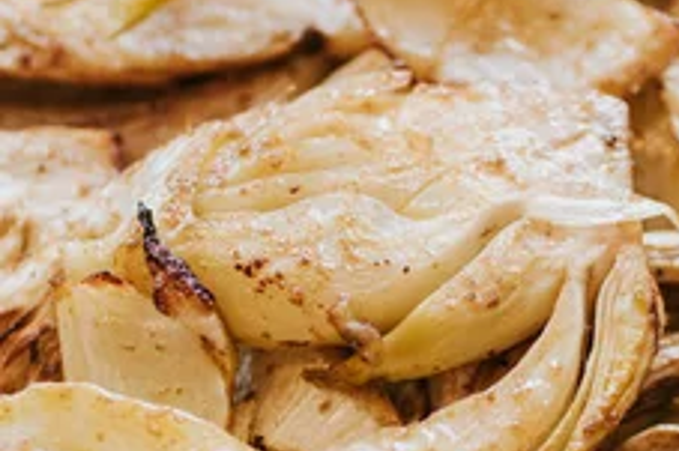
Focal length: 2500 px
how far away is the roasted fennel wedge at x=399, y=216 from the camera in this shot
Use centimetres. Roughly is fine. Write numbers in words.
Answer:
forty centimetres
What depth would a depth sensor at the camera report for the spot at pixel x=37, y=19? Use centimetres. Roughly is fine. Write numbers in words.
Answer:
forty-five centimetres
Estimate depth: the spot at pixel x=106, y=103. Use centimetres. Roughly is fine. Write numbers in words.
Answer:
forty-six centimetres
how far between the spot at pixel x=106, y=103 and the roasted fennel wedge at x=399, y=216
Use centimetres. Roughly is fine. Write numbers in words.
Answer:
nine centimetres
